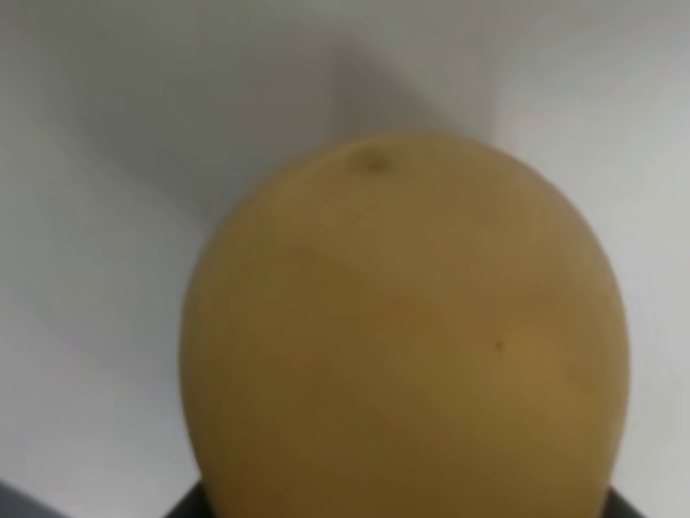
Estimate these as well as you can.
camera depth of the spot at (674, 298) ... 5.6 inches
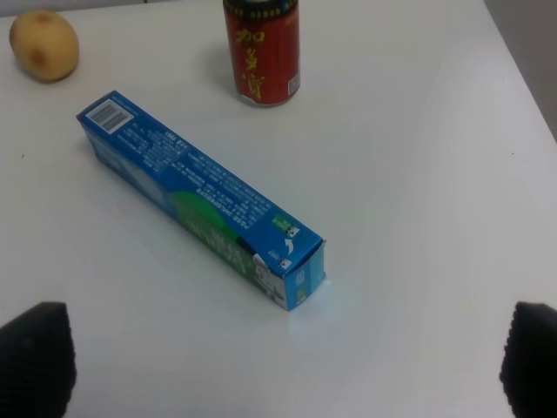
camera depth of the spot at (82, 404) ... 14.3 inches
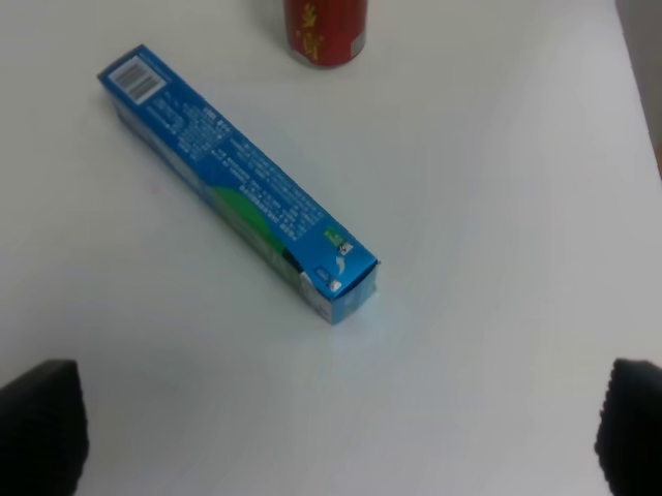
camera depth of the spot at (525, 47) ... 20.8 inches
